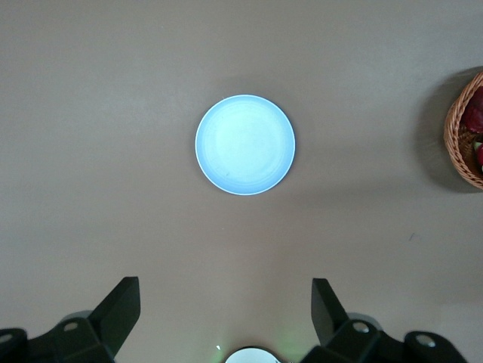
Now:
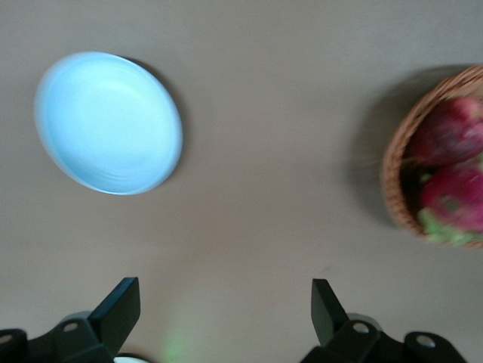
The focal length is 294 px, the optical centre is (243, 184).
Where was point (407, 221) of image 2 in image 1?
[472, 179]
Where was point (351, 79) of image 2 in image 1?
[407, 87]
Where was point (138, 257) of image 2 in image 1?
[259, 250]
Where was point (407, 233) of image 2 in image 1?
[471, 196]
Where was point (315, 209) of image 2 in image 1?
[396, 187]
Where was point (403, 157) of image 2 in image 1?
[459, 131]
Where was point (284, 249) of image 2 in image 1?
[375, 224]
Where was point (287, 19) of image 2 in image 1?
[358, 56]
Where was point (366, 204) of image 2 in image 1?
[434, 177]
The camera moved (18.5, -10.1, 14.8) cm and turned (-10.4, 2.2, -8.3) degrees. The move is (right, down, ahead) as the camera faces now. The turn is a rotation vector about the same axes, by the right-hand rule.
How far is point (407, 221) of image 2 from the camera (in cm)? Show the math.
In image 1: (472, 179)
Lens distortion: small
With the camera's turn undone = (472, 179) rotated by (10.4, -2.2, 8.3) degrees = (459, 158)
Parallax in y = 158 - 221 = -63 px
Pixels from centre = 158 - 184 = -26 px
Depth = (focal length * move down - pixels from centre * move ahead) / parallax = (294 * (-10.1) - (-26) * 14.8) / (-63) = (-2969.4 - (-384.8)) / (-63) = -2584.6 / (-63) = 41.0 cm
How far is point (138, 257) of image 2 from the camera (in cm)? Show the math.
In image 1: (259, 250)
Lens distortion: small
With the camera's turn undone = (259, 250) rotated by (10.4, -2.2, 8.3) degrees = (242, 196)
Parallax in x = 242 - 138 = 104 px
Pixels from centre = 242 - 243 = -1 px
Depth = (focal length * move right - pixels from centre * move ahead) / parallax = (294 * 18.5 - (-1) * 14.8) / 104 = (5439 - (-14.8)) / 104 = 5453.8 / 104 = 52.4 cm
